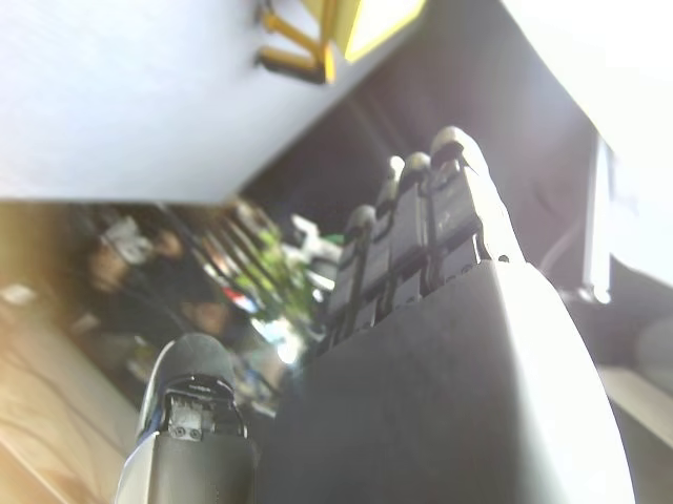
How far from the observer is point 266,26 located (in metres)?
0.352

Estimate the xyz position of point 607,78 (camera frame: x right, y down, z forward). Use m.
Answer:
(0.317, -0.244, 0.436)

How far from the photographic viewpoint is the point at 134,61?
11.19 inches

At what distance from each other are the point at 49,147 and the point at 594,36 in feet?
2.007

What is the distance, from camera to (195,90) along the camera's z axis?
369 millimetres

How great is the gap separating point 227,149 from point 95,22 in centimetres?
30.6

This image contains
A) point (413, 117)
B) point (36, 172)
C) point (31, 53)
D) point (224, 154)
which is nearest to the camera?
point (31, 53)

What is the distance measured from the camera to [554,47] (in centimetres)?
47.0

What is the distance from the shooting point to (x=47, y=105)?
261 mm

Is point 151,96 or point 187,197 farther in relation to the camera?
point 187,197

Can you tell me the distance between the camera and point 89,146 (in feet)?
1.084

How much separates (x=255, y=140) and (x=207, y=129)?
13.1cm

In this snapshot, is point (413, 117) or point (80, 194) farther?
point (413, 117)

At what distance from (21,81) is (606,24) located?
0.588 metres

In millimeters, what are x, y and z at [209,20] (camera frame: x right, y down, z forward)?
(-133, -221, 304)

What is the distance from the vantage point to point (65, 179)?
344mm

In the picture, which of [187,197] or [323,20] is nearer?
[323,20]

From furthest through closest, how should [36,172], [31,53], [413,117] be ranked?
[413,117] → [36,172] → [31,53]

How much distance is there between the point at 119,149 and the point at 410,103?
0.574m

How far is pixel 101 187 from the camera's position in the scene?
0.398 m

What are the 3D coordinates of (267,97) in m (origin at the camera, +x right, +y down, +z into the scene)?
(-0.131, -0.243, 0.491)

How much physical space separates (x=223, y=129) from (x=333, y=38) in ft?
0.730

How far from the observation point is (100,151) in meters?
0.347
